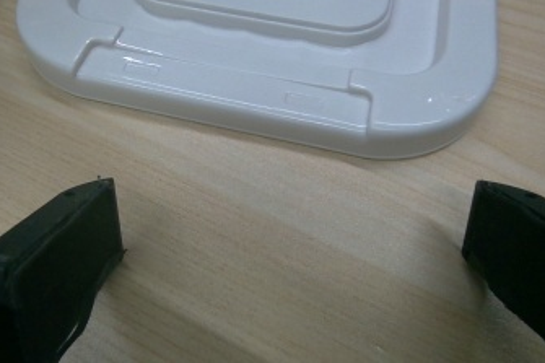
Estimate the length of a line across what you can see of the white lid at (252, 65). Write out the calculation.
Actual size ≈ 15.0 cm
Edges: (36, 65), (497, 65)
Size in the image = 497 - 36 = 461 px
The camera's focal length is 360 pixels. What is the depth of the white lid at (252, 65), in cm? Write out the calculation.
Depth = focal length × actual size / size in the image = 360 × 15.0 / 461 = 11.7 cm
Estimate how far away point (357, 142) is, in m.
0.105
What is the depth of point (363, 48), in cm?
12.4
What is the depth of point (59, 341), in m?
0.062
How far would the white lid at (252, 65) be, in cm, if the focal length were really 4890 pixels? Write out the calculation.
Depth = focal length × actual size / size in the image = 4890 × 15.0 / 461 = 159.1 cm
